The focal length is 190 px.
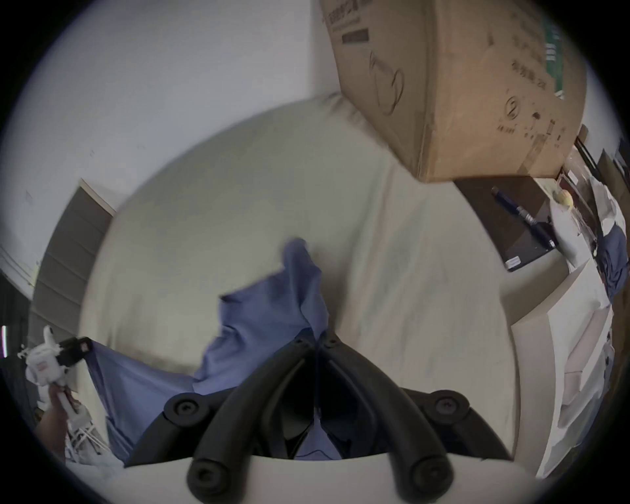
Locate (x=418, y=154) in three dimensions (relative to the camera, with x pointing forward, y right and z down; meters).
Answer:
(0.218, 0.150, -0.141)

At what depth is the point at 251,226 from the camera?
0.893 ft

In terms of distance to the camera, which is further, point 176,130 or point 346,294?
point 176,130

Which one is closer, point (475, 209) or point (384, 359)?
point (384, 359)

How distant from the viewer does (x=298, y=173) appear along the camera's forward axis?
0.308 metres

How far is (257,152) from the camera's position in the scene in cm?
39.4

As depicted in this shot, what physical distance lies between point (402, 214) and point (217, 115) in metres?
0.783

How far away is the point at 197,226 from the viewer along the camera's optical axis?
0.314 meters

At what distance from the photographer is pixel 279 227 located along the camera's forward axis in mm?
258

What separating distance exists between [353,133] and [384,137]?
6.9cm

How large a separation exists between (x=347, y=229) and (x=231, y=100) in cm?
72.3

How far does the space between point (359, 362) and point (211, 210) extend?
0.361 m

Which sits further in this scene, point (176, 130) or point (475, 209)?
point (176, 130)

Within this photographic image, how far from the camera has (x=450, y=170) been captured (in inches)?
8.50

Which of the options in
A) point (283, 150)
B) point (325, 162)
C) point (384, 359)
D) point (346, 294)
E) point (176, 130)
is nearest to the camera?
point (384, 359)

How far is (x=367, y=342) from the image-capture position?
16.4 centimetres

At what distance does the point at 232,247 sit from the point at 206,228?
9.1 cm

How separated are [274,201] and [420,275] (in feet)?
0.761

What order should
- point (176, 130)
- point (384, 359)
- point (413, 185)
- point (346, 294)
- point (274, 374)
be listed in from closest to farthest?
point (274, 374), point (384, 359), point (346, 294), point (413, 185), point (176, 130)

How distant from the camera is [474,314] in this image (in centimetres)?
14.4

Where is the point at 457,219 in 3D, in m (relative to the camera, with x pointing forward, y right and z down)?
(0.200, 0.191, -0.045)

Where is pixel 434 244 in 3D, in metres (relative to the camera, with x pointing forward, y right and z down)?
(0.193, 0.142, -0.009)

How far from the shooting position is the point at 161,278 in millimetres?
280
